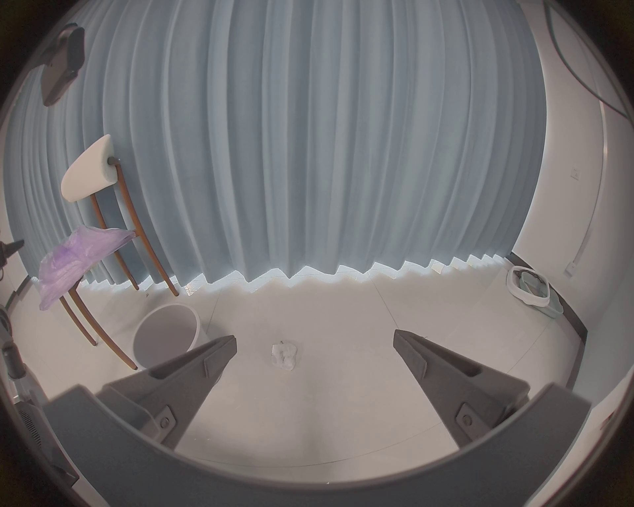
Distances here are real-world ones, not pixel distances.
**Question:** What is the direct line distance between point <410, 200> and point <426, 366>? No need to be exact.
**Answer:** The direct distance between point <410, 200> and point <426, 366> works out to 76 cm.

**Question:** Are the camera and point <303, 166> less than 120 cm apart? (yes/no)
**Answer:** Yes

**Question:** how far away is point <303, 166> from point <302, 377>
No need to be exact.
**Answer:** The segment joining point <302, 377> and point <303, 166> has a length of 73 cm.

